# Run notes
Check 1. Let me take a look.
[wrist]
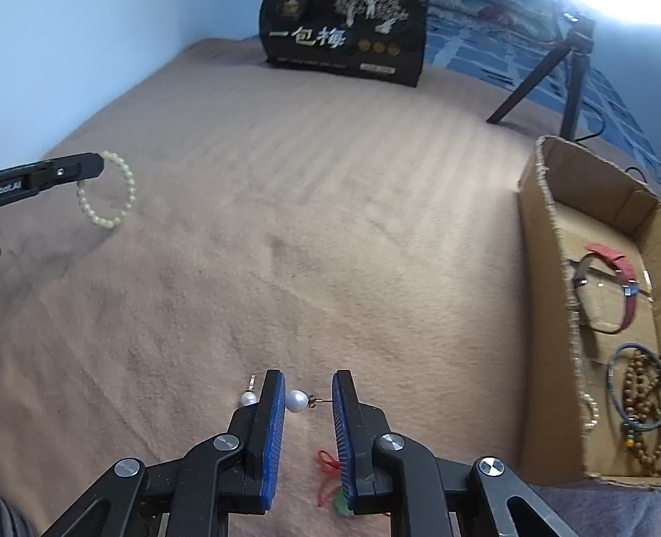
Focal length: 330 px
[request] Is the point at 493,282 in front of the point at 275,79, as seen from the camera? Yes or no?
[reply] yes
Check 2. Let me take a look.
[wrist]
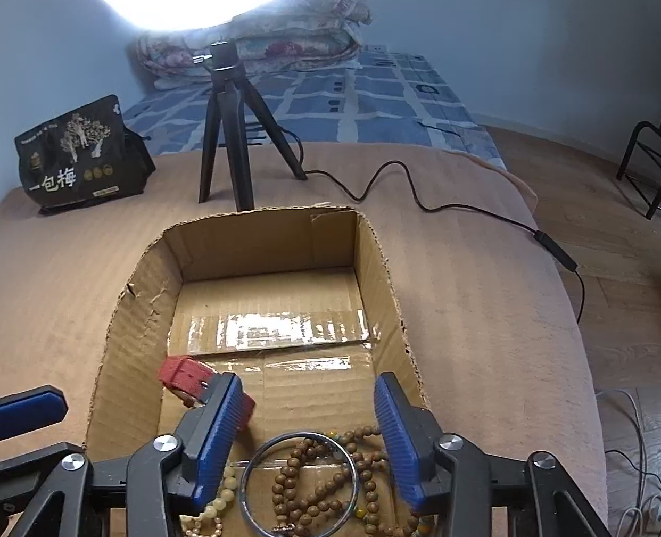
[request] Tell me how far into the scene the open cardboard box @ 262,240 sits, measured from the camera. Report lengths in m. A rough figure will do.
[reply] 0.26
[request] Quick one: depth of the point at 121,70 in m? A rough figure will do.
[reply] 0.78
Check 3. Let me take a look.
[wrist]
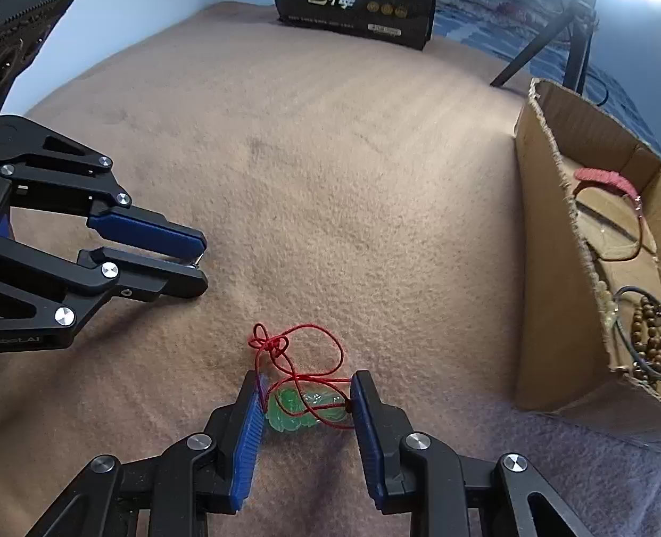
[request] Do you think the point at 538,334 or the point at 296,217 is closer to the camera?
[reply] point at 538,334
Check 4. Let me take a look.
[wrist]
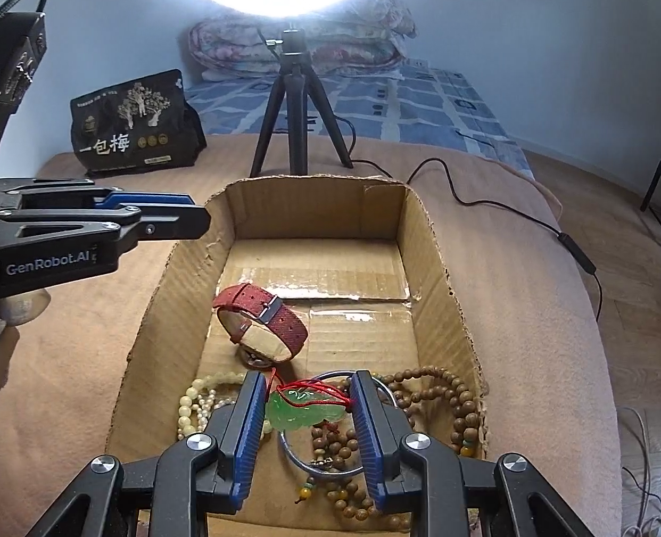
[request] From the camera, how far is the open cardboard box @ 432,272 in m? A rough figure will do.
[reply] 0.21
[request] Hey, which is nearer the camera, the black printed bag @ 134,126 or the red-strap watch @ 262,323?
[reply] red-strap watch
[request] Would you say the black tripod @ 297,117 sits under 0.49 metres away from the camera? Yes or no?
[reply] yes
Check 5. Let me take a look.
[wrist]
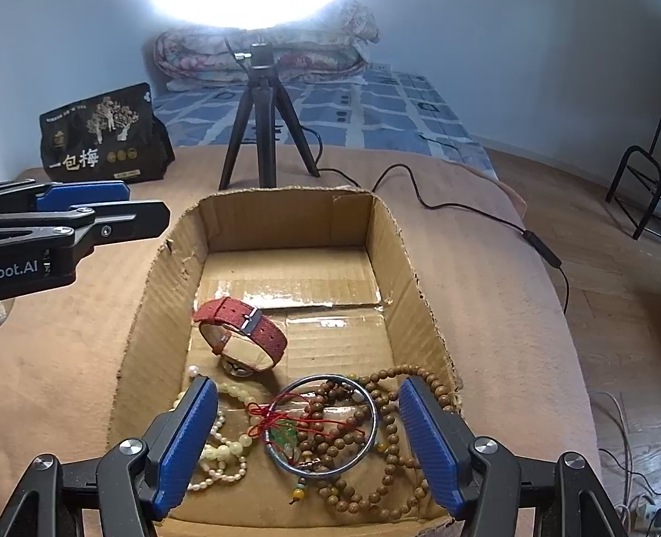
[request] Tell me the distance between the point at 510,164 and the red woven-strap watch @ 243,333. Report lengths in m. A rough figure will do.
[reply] 1.59
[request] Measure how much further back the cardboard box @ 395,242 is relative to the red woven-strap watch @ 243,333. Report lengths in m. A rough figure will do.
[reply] 0.06
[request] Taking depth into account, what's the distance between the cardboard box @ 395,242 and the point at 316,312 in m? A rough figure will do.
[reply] 0.08
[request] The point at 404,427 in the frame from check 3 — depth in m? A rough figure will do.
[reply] 0.08
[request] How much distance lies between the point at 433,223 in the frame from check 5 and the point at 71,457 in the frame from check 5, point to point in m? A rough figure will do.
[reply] 0.42
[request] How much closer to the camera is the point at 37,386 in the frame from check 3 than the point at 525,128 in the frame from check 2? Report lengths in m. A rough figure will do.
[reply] 1.23
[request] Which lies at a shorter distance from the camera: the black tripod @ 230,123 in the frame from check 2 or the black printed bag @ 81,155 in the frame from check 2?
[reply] black tripod
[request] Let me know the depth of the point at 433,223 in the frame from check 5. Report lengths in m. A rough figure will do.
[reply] 0.36
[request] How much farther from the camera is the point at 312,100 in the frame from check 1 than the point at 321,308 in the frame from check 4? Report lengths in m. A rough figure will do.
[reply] 0.11
